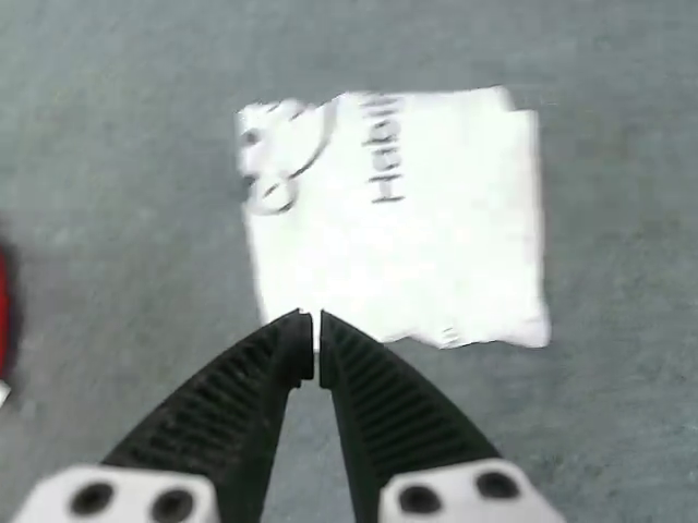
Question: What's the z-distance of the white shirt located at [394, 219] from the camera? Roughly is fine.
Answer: 11in

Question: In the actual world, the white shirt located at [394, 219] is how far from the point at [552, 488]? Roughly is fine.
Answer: 8in

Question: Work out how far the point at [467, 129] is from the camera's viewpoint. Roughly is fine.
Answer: 11in

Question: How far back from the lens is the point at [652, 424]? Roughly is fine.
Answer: 12in

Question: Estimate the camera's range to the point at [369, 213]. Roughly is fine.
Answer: 11in

